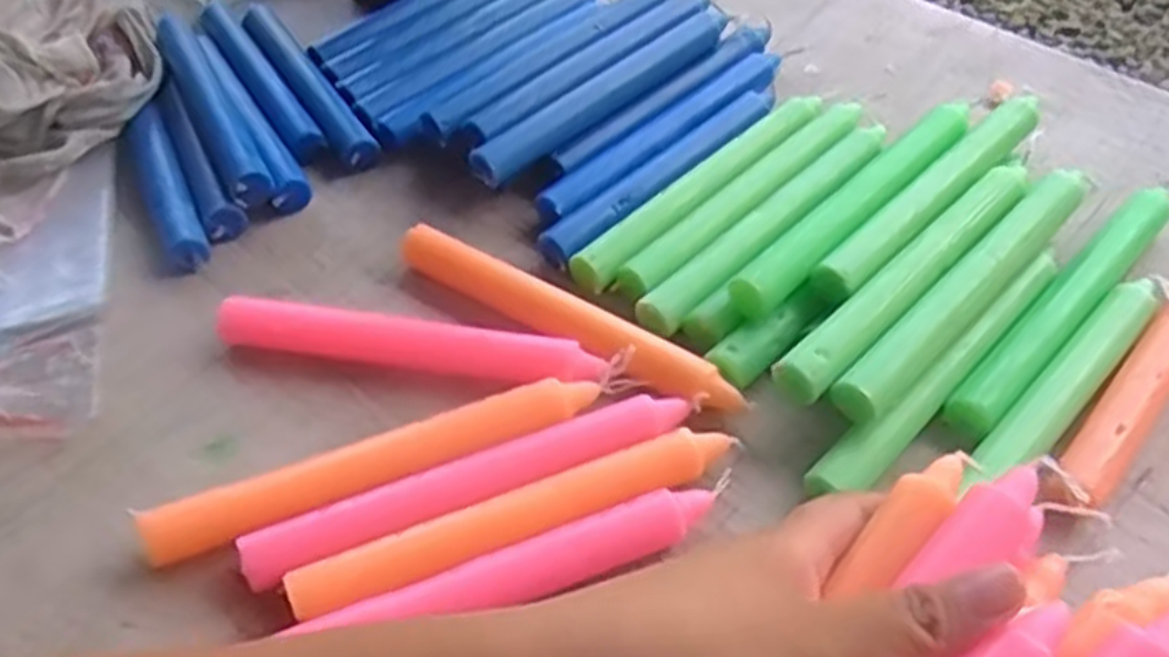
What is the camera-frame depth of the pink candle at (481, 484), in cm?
35.7
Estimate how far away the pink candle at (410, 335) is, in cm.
39.7
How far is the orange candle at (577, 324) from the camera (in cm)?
40.3
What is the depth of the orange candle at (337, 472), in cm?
36.1
